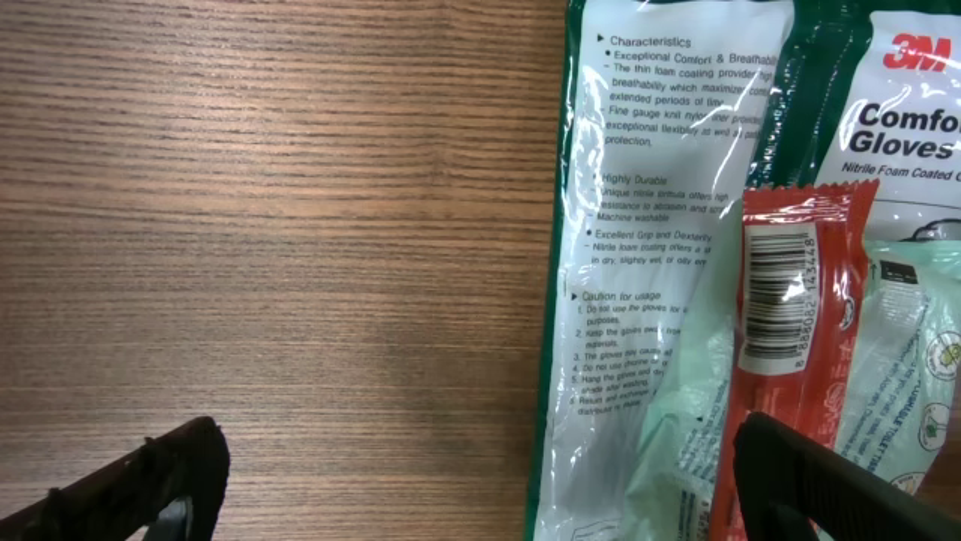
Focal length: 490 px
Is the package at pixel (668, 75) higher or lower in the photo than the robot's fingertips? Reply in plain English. The package at pixel (668, 75) is higher in the photo.
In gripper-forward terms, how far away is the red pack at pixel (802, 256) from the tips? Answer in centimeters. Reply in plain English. For the fingertips to be even with the red pack at pixel (802, 256), the arm must advance 1.9 centimeters.
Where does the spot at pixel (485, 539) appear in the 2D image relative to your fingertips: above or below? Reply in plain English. The spot at pixel (485, 539) appears below the fingertips in the 2D image.
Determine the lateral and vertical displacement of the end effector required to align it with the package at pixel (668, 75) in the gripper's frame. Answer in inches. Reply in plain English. The alignment correction needed for the package at pixel (668, 75) in gripper coordinates is 1.9 inches to the right and 2.5 inches up.
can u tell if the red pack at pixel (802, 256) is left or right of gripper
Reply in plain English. To center on the red pack at pixel (802, 256), the arm must translate right.
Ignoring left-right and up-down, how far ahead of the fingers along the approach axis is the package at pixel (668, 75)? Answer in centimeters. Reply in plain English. The along-axis distance from the fingertips to the package at pixel (668, 75) works out to 6.3 centimeters.
